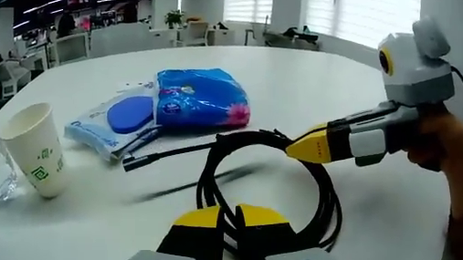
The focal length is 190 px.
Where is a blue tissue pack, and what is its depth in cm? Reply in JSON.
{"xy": [194, 97], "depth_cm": 25.7}
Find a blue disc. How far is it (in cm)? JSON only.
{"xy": [131, 112], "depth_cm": 26.6}
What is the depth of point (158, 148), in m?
0.224
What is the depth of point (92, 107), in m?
0.303
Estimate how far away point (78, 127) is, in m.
0.193
